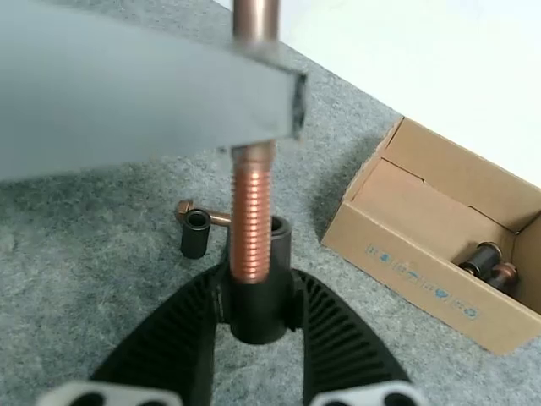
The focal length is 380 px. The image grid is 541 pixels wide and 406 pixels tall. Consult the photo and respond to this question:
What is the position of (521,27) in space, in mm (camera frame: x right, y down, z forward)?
(235, -172, 372)

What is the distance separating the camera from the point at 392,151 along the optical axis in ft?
1.268

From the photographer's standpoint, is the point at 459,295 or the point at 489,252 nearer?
the point at 459,295

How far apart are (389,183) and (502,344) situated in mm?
168

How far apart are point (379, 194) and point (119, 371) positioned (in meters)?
0.311

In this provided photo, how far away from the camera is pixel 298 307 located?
112 mm

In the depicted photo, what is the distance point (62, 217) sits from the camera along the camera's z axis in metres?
0.257

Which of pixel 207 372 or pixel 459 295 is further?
pixel 459 295

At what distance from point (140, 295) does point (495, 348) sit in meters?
0.243

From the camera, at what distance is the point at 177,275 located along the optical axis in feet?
0.819

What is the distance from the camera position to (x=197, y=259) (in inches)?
10.28

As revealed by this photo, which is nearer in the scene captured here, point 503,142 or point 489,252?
point 489,252

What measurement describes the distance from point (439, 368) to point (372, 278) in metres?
0.073

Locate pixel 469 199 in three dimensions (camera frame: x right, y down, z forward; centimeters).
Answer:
(18.5, -0.4, 37.4)

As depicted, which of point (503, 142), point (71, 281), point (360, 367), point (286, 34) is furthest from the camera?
point (286, 34)

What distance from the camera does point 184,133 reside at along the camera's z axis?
0.062 metres

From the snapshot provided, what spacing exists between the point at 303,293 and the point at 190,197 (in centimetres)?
20.2

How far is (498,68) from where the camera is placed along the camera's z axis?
400mm

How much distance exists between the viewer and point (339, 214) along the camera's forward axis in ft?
0.880

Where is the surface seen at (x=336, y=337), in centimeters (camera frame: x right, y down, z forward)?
(1.4, 3.3, 9.4)

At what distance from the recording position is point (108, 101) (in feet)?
0.172

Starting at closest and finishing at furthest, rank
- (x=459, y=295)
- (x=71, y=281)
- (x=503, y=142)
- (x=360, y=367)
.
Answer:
1. (x=360, y=367)
2. (x=71, y=281)
3. (x=459, y=295)
4. (x=503, y=142)

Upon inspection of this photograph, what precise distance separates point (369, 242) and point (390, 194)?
0.109 metres
